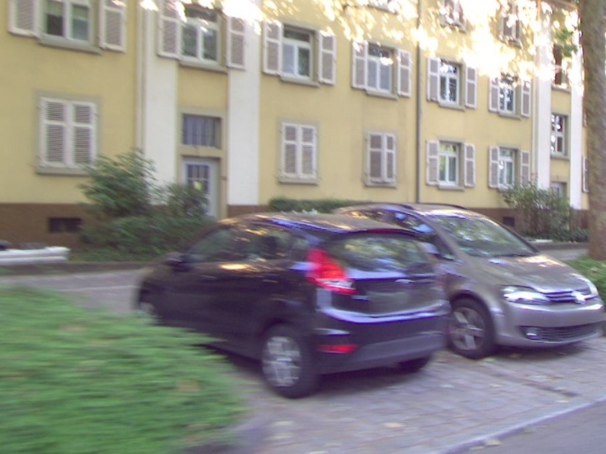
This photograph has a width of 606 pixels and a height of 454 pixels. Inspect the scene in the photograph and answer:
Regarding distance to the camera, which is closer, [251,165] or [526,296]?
[526,296]

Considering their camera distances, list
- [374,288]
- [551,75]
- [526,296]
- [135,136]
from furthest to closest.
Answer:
[551,75] → [135,136] → [526,296] → [374,288]

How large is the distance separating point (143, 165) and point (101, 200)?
10.1 feet

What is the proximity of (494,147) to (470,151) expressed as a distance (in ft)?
4.50

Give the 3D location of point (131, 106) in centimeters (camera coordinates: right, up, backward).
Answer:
(-438, 296, -1751)

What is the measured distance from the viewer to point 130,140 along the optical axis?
691 inches

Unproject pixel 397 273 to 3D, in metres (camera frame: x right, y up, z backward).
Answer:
(0.78, -0.37, -5.42)

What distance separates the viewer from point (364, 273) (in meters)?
5.24

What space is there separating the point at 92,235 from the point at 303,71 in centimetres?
938

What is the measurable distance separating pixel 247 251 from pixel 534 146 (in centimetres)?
2345

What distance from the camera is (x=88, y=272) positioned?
42.2 ft

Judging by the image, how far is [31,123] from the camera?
16.2 metres

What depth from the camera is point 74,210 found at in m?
16.8

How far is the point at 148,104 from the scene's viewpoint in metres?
17.7

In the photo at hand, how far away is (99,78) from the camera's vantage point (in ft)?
55.9

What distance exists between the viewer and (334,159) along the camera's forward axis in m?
21.2

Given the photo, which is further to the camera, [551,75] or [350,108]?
[551,75]

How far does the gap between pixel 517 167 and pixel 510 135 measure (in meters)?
1.36

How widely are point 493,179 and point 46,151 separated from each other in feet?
53.7

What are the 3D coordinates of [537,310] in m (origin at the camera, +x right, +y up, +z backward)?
(2.36, -0.81, -6.53)

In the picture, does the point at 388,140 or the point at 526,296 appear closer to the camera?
the point at 526,296

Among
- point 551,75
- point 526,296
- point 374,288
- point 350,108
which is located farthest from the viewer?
point 551,75

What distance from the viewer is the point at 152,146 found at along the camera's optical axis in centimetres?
1773
